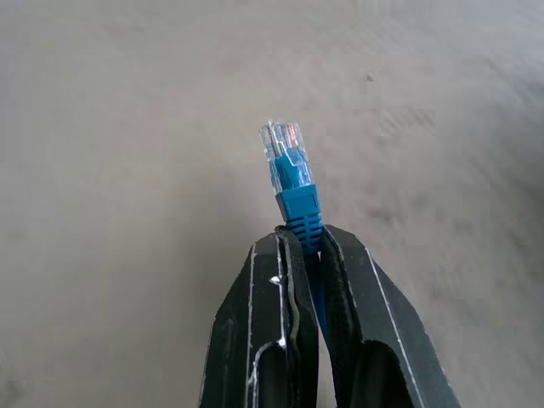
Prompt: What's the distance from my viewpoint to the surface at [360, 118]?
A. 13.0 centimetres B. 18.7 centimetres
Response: A.

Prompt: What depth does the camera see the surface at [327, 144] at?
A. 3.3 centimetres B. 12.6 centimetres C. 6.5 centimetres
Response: B.

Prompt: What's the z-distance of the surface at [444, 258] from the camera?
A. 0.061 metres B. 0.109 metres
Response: B.

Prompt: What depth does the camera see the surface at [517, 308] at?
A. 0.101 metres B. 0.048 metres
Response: A.

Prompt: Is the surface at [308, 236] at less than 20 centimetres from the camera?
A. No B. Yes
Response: B.

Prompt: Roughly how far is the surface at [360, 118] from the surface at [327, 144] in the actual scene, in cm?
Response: 1.8 centimetres

